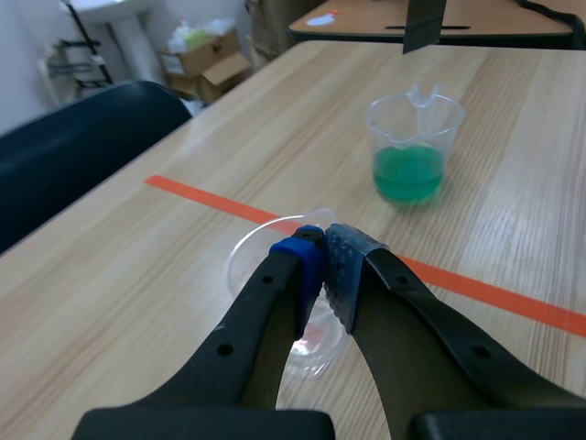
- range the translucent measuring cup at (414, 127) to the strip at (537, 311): 9 inches
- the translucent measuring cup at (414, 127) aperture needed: 3 inches
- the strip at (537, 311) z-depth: 11 inches
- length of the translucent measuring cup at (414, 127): 5 inches
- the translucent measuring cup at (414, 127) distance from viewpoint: 16 inches
